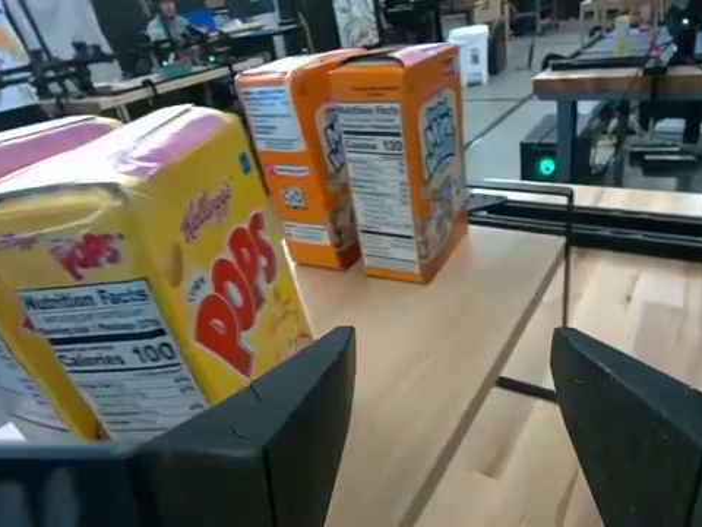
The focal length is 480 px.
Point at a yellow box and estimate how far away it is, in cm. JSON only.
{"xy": [152, 280], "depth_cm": 11.7}
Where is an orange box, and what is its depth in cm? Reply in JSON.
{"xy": [395, 85], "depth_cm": 21.9}
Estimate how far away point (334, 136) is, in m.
0.279
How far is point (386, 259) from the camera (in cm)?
27.8
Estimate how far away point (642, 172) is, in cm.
230.0
